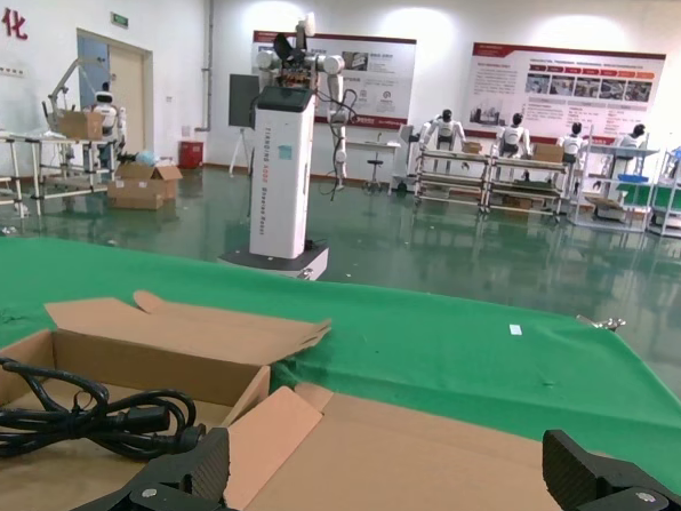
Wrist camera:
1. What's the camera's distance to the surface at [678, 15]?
Around 220.3 in
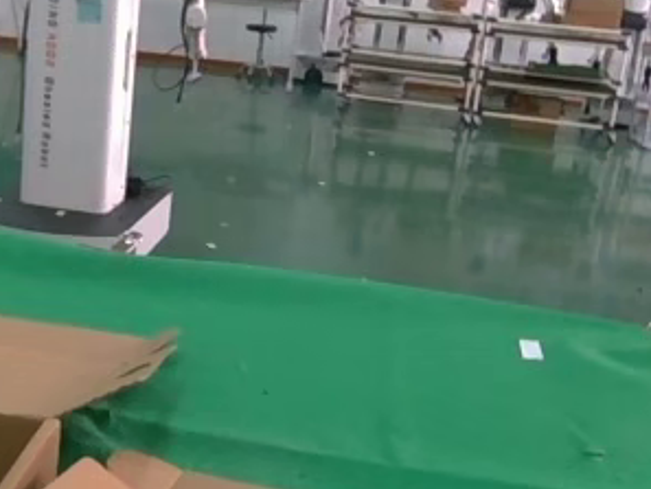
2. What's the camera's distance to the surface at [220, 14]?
Around 257.8 in
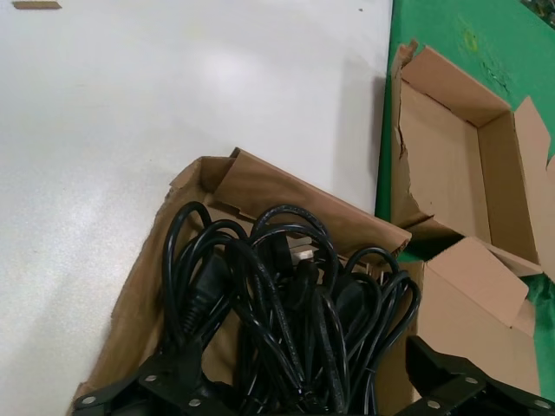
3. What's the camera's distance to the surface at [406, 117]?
Around 17.3 in
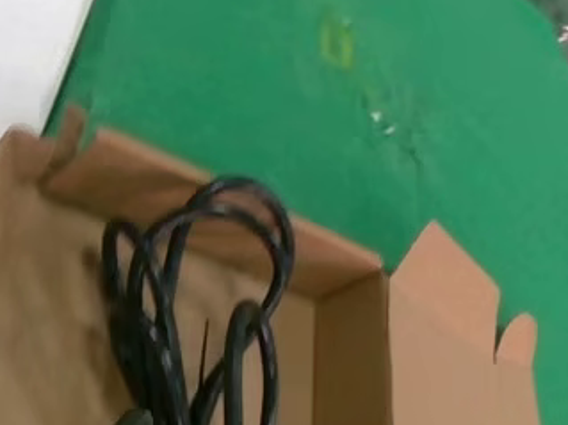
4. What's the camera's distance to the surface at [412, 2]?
Around 24.7 in
